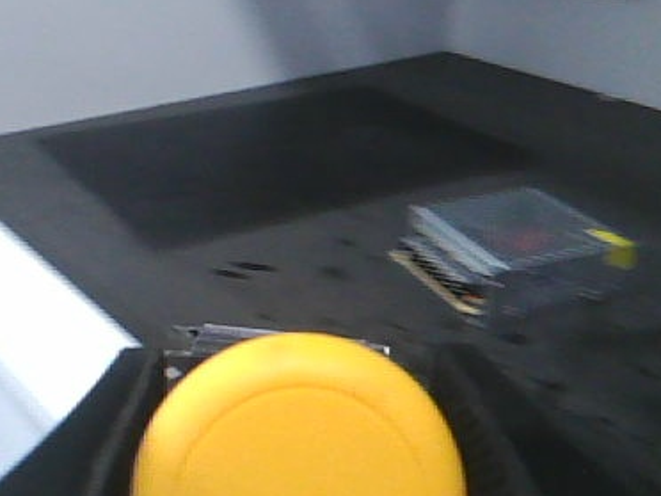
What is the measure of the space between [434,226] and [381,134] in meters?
0.29

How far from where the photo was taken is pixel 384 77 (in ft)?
3.48

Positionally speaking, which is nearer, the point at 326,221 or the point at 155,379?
the point at 155,379

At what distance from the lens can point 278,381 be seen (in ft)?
0.32

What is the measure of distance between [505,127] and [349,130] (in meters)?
0.17

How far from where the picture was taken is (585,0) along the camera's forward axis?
1.03m

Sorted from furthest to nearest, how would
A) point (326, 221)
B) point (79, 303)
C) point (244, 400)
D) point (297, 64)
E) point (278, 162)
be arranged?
1. point (297, 64)
2. point (278, 162)
3. point (326, 221)
4. point (79, 303)
5. point (244, 400)

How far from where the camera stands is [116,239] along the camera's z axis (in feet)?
2.08

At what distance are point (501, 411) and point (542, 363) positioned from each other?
1.446 ft

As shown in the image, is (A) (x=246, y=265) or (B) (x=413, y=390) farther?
(A) (x=246, y=265)

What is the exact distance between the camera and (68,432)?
3.65 inches

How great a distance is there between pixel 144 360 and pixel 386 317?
451mm

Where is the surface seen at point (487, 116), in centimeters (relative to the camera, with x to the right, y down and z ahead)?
(16.9, -14.2, 94.6)

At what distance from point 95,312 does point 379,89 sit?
21.94 inches

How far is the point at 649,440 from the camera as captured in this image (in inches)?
18.48

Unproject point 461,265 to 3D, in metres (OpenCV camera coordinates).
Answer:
(0.084, 0.011, 0.572)

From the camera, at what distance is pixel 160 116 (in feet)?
2.92

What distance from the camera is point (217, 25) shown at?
940 mm

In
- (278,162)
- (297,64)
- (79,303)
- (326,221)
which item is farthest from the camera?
(297,64)

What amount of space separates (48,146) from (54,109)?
0.06 meters

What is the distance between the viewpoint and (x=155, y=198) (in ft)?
2.31

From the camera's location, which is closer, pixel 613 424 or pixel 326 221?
pixel 613 424

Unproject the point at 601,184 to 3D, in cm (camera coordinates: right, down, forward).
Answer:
(23.8, -5.7, 78.6)
